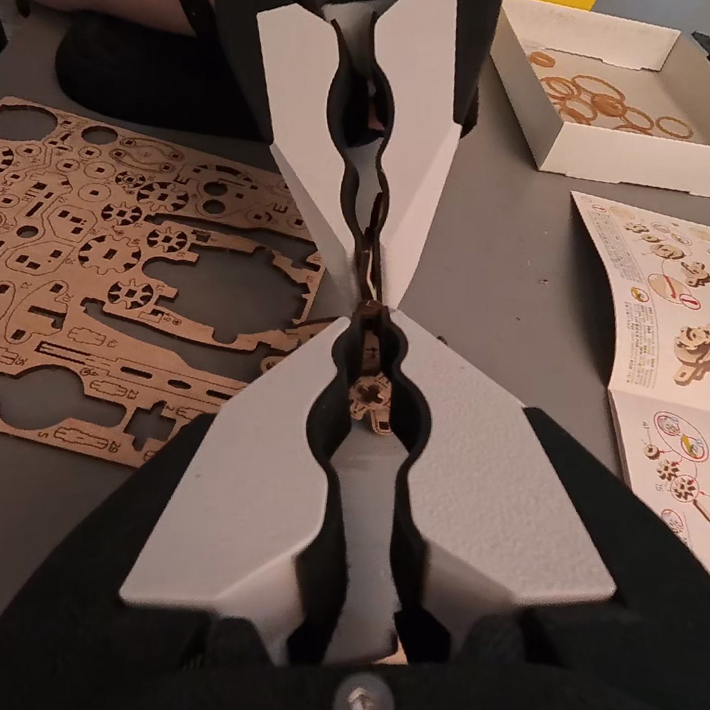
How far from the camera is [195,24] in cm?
27.2

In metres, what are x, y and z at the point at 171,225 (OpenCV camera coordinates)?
(-0.081, -0.058, 0.230)

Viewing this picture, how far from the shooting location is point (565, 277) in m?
0.26

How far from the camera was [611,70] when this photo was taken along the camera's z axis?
1.406 feet

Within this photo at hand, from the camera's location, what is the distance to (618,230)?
28.0 cm

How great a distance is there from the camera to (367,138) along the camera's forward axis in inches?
11.45

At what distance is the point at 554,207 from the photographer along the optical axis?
297 mm

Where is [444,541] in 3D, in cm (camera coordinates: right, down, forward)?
(1.3, 2.6, 7.0)

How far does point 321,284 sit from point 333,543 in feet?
0.54

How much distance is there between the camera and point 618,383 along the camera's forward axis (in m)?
0.22

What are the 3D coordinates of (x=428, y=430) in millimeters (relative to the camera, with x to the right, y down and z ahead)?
(13, 13, 90)

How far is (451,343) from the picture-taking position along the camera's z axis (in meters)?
0.22

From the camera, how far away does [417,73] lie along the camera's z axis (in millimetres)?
154
